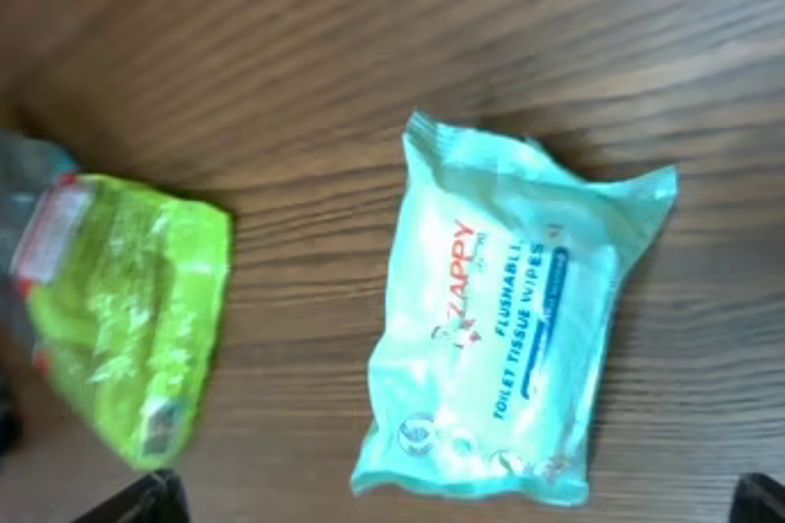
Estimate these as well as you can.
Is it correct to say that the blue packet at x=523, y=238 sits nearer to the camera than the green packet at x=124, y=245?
Yes
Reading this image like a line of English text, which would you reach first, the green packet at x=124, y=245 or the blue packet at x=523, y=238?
The green packet
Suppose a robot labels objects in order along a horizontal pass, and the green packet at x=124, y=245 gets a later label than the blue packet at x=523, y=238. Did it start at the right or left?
Right
